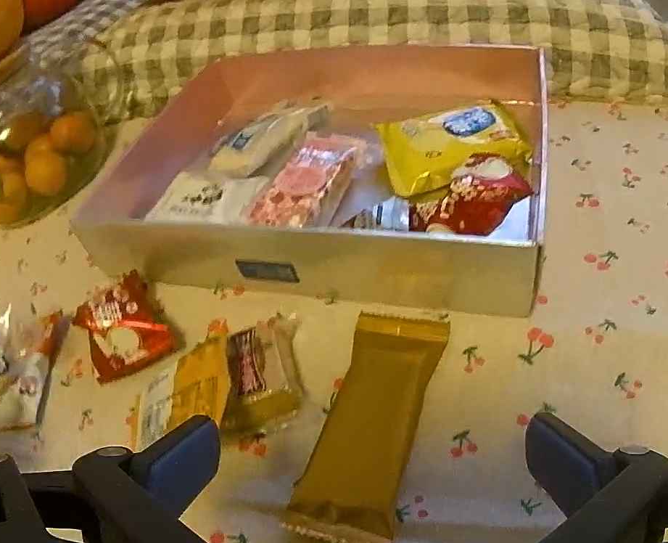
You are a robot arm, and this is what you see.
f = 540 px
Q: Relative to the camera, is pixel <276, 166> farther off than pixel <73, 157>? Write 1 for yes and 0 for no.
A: 0
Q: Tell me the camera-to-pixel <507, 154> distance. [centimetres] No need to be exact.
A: 29cm
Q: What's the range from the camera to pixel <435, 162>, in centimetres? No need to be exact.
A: 29cm
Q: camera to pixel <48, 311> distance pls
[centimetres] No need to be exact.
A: 31cm
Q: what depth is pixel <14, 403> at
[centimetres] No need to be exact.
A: 25cm
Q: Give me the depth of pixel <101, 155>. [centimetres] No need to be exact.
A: 42cm
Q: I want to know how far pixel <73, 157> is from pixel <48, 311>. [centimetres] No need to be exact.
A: 15cm
